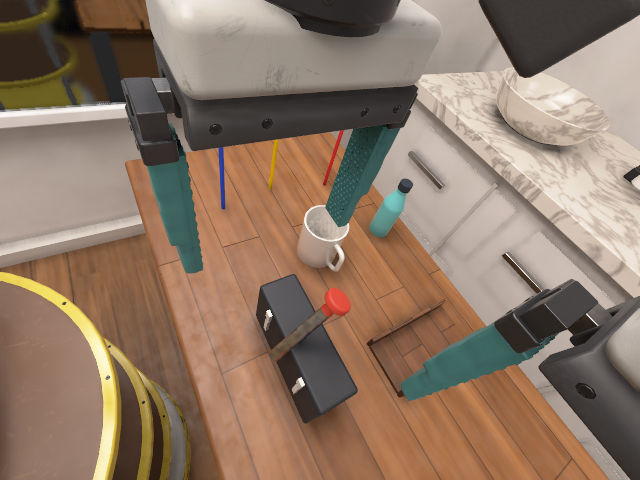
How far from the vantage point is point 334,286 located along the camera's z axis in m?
0.697

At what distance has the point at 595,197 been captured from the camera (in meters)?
1.027

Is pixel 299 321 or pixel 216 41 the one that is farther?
pixel 299 321

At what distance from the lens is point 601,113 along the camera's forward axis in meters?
1.158

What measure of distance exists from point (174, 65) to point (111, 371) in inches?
19.61

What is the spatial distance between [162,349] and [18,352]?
93.6cm

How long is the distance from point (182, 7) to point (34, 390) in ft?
1.791

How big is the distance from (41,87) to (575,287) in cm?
131.0

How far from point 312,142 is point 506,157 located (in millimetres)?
675

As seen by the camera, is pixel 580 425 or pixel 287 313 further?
pixel 580 425

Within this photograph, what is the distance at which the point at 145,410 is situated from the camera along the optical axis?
60.5 cm

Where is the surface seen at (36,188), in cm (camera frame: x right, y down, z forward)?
(-111.8, -20.3, 119.2)

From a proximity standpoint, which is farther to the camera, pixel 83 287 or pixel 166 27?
pixel 83 287

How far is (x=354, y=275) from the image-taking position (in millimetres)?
728

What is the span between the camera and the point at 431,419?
1.887 feet

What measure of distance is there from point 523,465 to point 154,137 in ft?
2.563

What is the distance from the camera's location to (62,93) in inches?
37.05

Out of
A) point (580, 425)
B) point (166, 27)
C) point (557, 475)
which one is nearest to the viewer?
point (166, 27)

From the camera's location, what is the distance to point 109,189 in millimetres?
1350

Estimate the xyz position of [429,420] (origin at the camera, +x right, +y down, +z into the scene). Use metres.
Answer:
(0.208, 0.342, 0.573)

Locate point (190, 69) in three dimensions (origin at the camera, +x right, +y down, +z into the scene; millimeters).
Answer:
(-40, -52, 93)

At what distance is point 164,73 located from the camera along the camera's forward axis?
0.118 m

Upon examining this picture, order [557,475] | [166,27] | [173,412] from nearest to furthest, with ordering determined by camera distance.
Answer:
[166,27] → [557,475] → [173,412]
